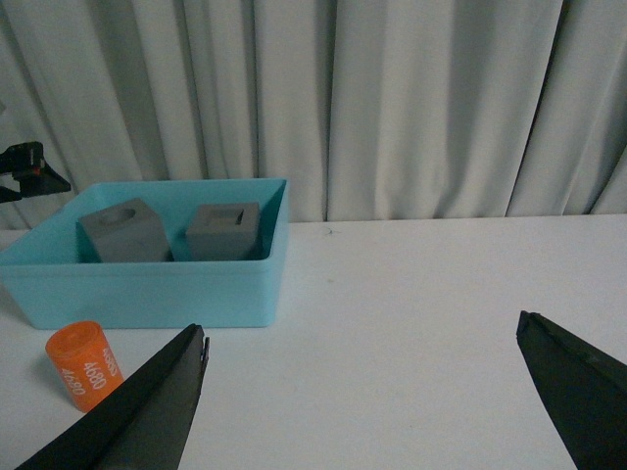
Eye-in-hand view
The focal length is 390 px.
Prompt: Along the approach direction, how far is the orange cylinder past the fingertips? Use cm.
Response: around 16.8 centimeters

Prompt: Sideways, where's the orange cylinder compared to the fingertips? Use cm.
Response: left: 21.4 centimeters

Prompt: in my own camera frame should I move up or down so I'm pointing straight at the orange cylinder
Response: down

